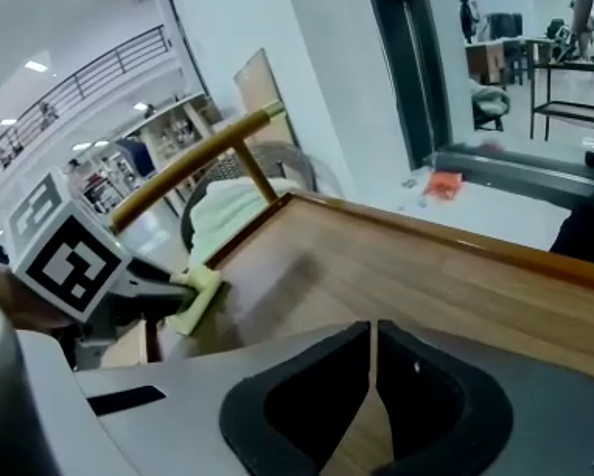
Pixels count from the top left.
Is the surface at 531,255 nearer to the camera than the surface at 408,59, or the other way round? Answer: The surface at 531,255.
distance from camera to the surface at 255,249 (cm)? Answer: 32.2 centimeters.
how far between the surface at 493,195 and the surface at 408,59
I need it in cm. Answer: 50.7 centimeters.
